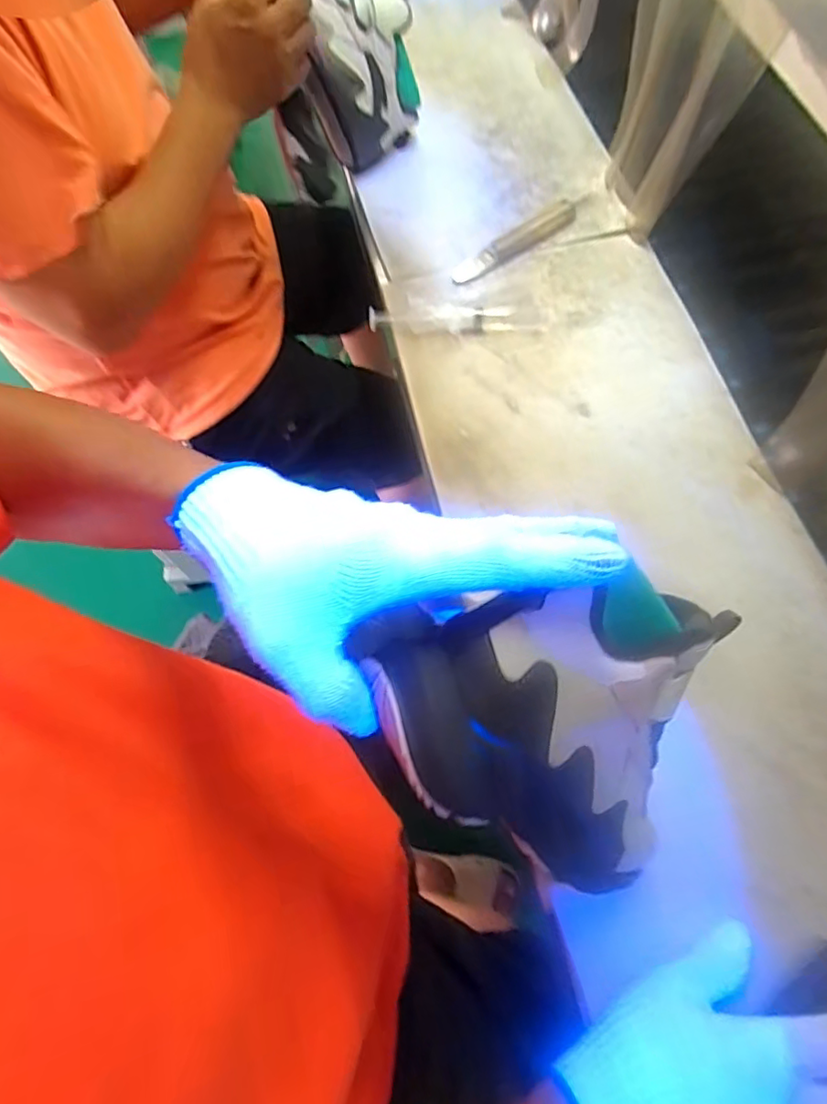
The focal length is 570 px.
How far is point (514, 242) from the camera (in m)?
0.62
